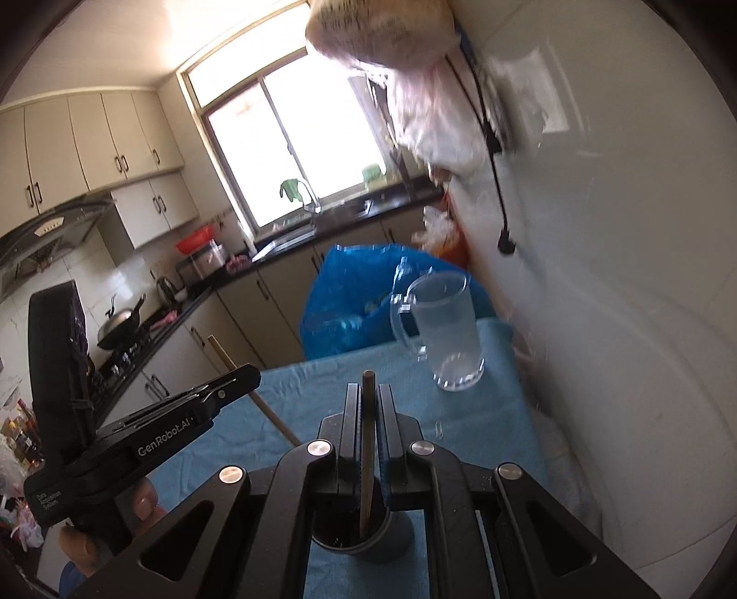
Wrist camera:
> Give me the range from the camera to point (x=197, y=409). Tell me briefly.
The range from the camera to point (x=197, y=409) is 11.0 centimetres.
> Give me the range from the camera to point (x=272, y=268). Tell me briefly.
The range from the camera to point (x=272, y=268) is 148.9 centimetres.
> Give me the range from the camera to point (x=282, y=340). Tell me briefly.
The range from the camera to point (x=282, y=340) is 176.2 centimetres.
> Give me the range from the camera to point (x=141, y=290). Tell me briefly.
The range from the camera to point (x=141, y=290) is 152.4 centimetres.
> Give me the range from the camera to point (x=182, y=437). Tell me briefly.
The range from the camera to point (x=182, y=437) is 9.8 centimetres.
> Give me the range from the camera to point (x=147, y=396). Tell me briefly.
The range from the camera to point (x=147, y=396) is 95.8 centimetres.
